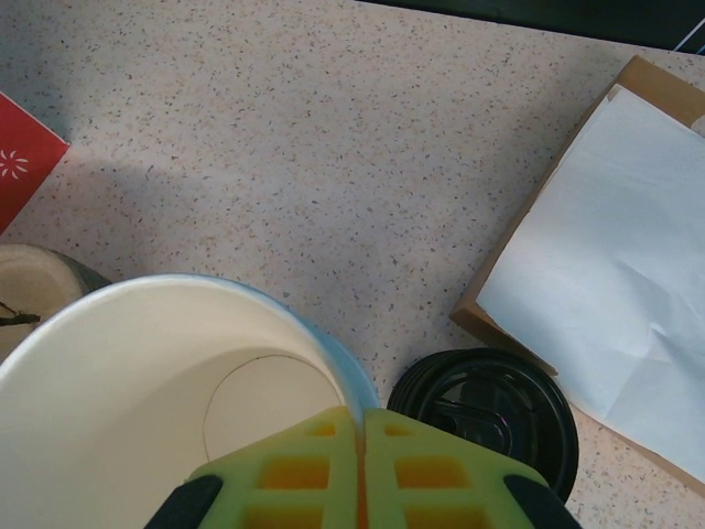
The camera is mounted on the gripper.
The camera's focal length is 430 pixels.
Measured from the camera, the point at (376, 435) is 75 mm away.
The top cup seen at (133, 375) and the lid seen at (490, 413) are 185 mm apart.
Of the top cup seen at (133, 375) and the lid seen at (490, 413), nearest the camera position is the top cup.
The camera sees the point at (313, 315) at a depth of 291 mm.
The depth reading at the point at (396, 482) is 61 mm.
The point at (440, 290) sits 298 mm from the camera.
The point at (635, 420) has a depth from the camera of 238 mm.
